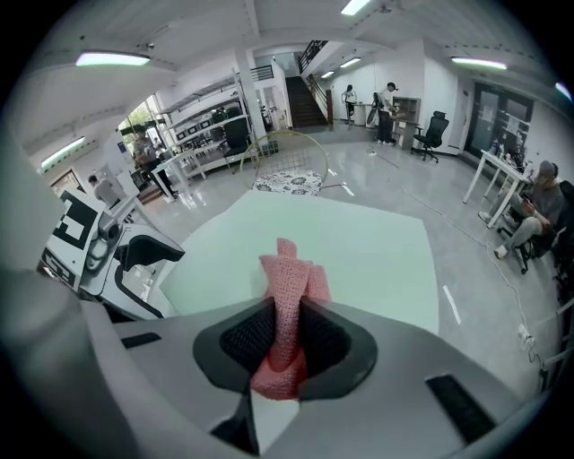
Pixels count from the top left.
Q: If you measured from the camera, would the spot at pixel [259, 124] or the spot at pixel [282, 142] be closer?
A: The spot at pixel [259, 124]
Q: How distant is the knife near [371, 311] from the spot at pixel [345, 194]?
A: Not in view
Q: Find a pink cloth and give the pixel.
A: [289, 309]
